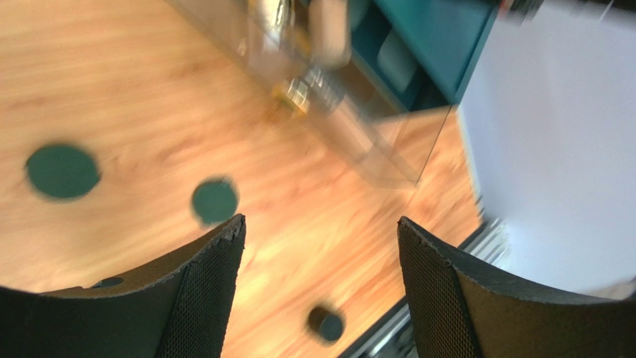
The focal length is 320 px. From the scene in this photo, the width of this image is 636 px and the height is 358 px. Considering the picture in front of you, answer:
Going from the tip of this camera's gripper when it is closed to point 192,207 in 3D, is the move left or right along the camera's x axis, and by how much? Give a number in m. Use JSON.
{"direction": "left", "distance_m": 0.145}

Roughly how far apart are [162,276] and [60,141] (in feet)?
0.976

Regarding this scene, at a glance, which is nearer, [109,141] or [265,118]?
[109,141]

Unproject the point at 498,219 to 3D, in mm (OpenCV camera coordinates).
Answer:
(420, 88, 765)

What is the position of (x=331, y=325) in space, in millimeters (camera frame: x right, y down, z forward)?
(12, 196, 440)

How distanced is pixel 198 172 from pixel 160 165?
39 mm

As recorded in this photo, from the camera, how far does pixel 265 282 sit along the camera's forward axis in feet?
1.356

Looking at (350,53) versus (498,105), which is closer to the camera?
(350,53)

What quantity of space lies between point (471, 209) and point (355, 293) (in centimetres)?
34.7

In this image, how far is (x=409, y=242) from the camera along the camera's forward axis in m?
0.128

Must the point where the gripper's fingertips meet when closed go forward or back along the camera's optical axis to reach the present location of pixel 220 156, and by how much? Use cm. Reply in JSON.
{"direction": "forward", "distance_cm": 22.9}

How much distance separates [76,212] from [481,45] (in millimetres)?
490

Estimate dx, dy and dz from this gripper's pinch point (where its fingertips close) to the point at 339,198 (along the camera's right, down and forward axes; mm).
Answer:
(25, 5, 332)

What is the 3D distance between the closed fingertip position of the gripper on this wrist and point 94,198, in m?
0.270

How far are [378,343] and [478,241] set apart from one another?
33.4 centimetres

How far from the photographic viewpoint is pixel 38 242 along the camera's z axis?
0.284 meters

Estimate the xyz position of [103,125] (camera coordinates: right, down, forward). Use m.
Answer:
(-0.213, -0.056, 0.310)

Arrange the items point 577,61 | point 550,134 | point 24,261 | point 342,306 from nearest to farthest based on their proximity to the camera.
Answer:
point 24,261
point 342,306
point 577,61
point 550,134

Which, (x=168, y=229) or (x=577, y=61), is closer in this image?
(x=168, y=229)

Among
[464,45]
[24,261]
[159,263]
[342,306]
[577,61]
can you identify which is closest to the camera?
[159,263]

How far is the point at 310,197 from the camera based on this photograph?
452 mm

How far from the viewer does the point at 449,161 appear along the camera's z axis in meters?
0.641

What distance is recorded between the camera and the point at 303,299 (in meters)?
0.447

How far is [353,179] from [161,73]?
29.1 cm

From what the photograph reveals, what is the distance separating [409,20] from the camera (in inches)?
12.96

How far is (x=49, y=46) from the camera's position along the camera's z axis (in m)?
0.286

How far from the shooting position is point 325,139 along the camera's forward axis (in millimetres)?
465
